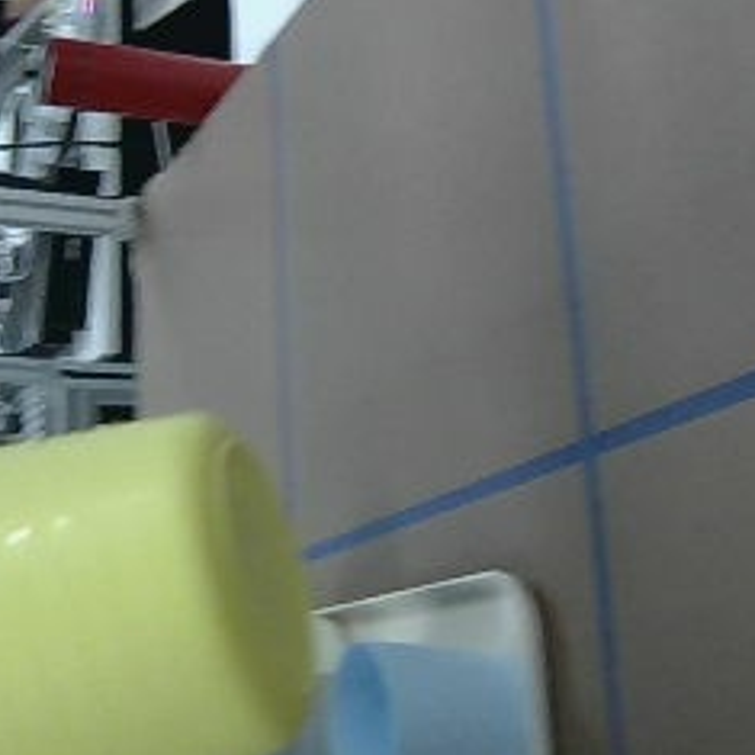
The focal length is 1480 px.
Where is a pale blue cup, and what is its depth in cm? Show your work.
Position in the image: (428, 721)
Endpoints: (331, 734), (527, 696)
Apparent span = √((527 − 331)² + (734 − 696)²) = 200 px
True span ≈ 9.7 cm
Depth = focal length × true span ÷ apparent span = 1480 × 9.7 ÷ 200 = 71.8 cm
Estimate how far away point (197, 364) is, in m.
1.261
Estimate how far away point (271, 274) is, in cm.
111.3
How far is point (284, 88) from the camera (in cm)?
112.0
